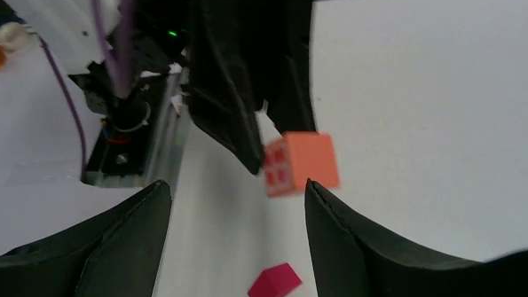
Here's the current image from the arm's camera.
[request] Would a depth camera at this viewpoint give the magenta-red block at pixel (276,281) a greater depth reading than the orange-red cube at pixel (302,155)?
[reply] Yes.
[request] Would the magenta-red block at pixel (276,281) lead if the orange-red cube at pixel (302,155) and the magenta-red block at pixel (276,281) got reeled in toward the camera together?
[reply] No.
